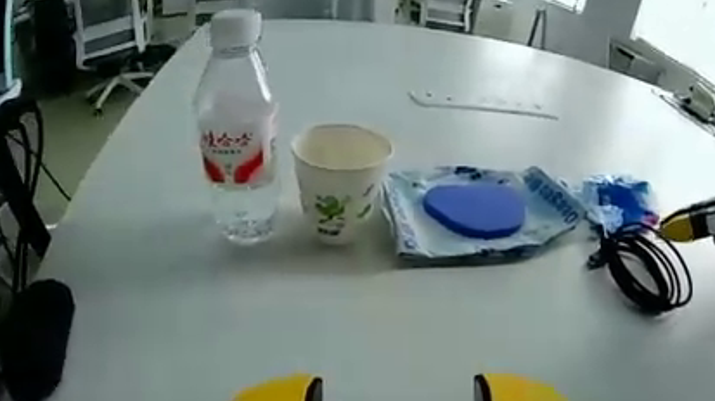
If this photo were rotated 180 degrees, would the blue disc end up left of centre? yes
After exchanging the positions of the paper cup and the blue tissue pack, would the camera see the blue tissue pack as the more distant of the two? no
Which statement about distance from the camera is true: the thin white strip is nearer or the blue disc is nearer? the blue disc is nearer
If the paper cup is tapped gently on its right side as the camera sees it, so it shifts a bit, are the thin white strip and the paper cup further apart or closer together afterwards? further apart
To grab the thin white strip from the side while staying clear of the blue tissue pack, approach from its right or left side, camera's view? left
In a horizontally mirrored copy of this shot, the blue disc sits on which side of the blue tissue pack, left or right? right
